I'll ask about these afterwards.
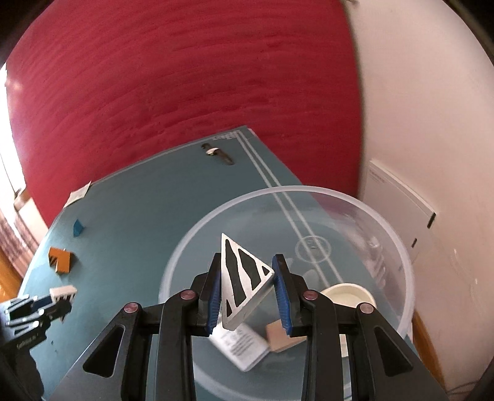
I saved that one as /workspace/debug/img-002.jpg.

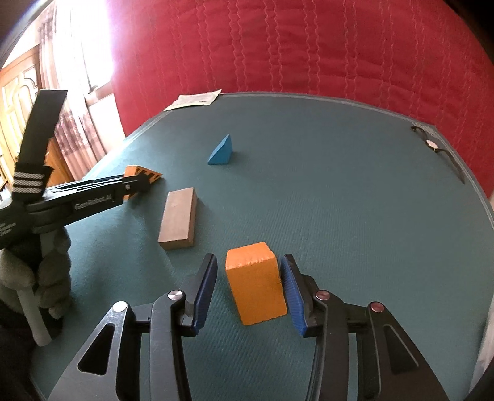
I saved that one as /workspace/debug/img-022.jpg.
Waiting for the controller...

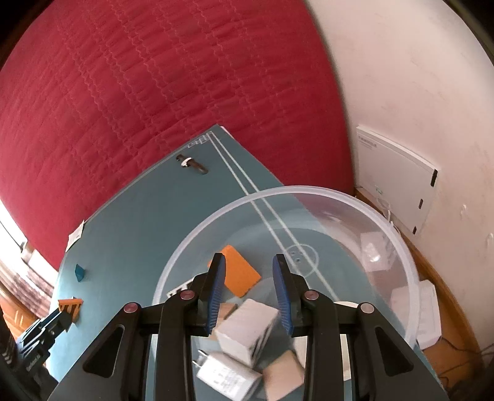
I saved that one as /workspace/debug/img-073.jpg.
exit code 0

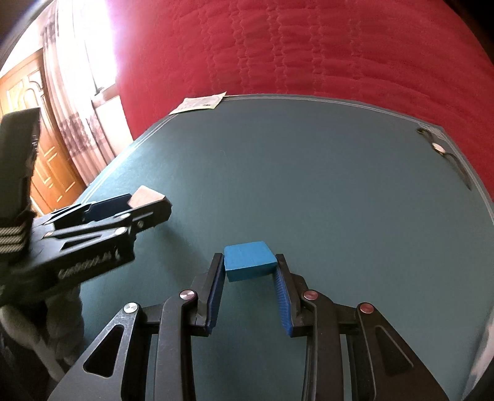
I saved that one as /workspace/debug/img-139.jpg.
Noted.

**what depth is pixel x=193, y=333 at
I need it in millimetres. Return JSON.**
{"value_mm": 65}

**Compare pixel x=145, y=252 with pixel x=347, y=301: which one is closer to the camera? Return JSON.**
{"value": "pixel x=347, y=301"}

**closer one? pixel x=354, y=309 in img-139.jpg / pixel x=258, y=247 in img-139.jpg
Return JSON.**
{"value": "pixel x=354, y=309 in img-139.jpg"}

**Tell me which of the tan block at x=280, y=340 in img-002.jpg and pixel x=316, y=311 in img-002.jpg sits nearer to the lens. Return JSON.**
{"value": "pixel x=316, y=311 in img-002.jpg"}

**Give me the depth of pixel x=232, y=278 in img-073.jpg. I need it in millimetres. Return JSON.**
{"value_mm": 165}

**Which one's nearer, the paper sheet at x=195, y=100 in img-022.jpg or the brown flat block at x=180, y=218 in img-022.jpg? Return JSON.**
{"value": "brown flat block"}

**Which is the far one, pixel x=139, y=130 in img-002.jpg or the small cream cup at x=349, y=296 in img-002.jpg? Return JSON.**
{"value": "pixel x=139, y=130 in img-002.jpg"}

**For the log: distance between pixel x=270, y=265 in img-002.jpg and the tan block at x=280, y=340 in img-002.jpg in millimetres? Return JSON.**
{"value_mm": 82}

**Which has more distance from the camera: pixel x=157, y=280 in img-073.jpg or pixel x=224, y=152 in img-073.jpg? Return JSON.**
{"value": "pixel x=224, y=152 in img-073.jpg"}

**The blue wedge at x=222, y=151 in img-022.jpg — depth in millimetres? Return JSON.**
{"value_mm": 210}

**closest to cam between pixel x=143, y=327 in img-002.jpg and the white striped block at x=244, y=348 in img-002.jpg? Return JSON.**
{"value": "pixel x=143, y=327 in img-002.jpg"}

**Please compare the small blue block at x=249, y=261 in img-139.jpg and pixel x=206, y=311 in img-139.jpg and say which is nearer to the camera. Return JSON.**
{"value": "pixel x=206, y=311 in img-139.jpg"}

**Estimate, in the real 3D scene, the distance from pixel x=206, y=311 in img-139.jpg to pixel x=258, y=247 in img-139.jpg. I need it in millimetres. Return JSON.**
{"value_mm": 60}

